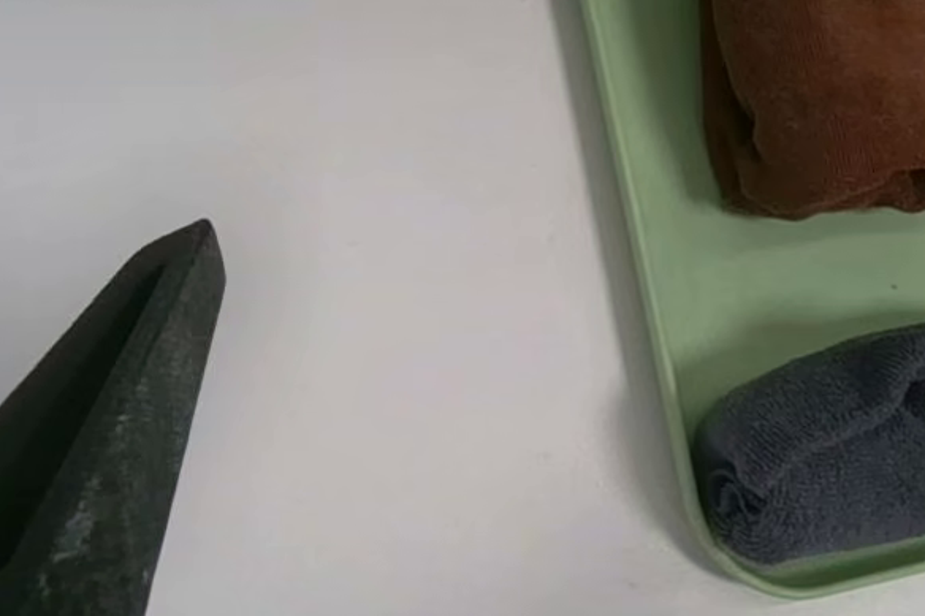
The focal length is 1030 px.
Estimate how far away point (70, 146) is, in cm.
29.5
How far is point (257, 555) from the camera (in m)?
0.283
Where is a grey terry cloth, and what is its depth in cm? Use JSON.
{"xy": [876, 442], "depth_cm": 27.0}
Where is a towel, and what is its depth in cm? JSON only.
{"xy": [848, 122], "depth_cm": 28.2}
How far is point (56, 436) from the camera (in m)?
0.088
